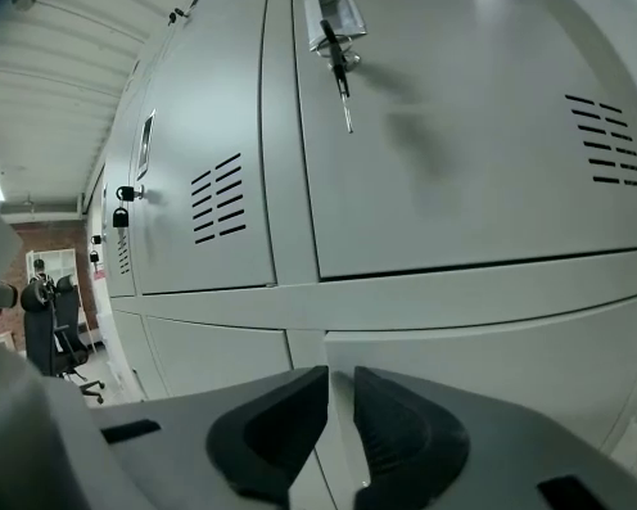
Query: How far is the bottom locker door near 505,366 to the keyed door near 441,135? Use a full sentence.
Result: The 3D distance between the bottom locker door near 505,366 and the keyed door near 441,135 comes to 5.9 in.
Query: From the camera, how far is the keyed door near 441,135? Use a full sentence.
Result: The keyed door near 441,135 sits 3.2 in from the camera.
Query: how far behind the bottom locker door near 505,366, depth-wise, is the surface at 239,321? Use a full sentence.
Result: The depth of the surface at 239,321 minus the depth of the bottom locker door near 505,366 comes out to 2.5 in.
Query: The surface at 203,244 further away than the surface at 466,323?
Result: yep
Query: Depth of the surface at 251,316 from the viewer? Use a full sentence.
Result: Along the camera's viewing axis, the surface at 251,316 is 5.4 in out.
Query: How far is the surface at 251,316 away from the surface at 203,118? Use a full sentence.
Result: A string stretched from the surface at 251,316 to the surface at 203,118 would measure 7.5 in.
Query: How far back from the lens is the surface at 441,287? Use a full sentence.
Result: The camera is separated from the surface at 441,287 by 3.4 in.
